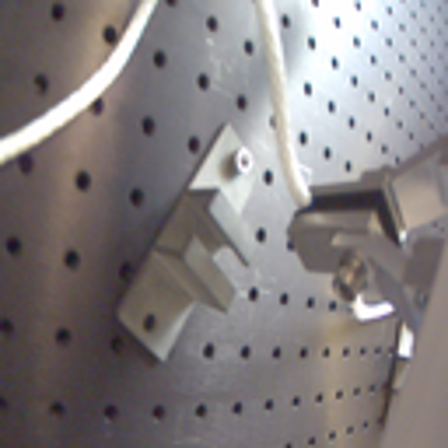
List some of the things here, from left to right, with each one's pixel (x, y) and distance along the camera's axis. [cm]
1. gray metal bracket: [180, 274]; 16.1 cm
2. silver screw: [243, 162]; 18.9 cm

